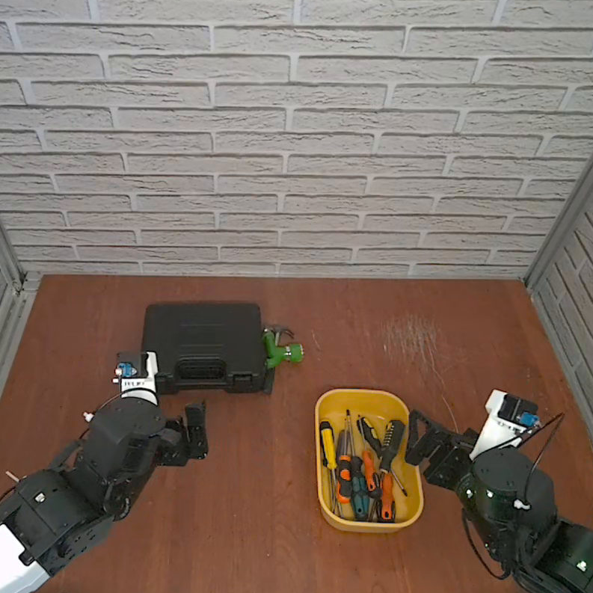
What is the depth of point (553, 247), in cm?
116.5
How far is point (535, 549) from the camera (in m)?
0.55
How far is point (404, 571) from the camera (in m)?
0.84
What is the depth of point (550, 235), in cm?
115.7
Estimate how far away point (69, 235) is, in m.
1.19
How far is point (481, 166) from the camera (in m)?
1.05
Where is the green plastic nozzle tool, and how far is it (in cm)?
(276, 354), 106.6 cm
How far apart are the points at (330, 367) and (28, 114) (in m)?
0.73
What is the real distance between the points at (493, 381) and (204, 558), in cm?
64.8
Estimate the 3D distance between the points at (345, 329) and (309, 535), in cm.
44.4
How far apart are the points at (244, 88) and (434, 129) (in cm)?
35.6
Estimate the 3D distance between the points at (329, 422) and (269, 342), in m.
0.21
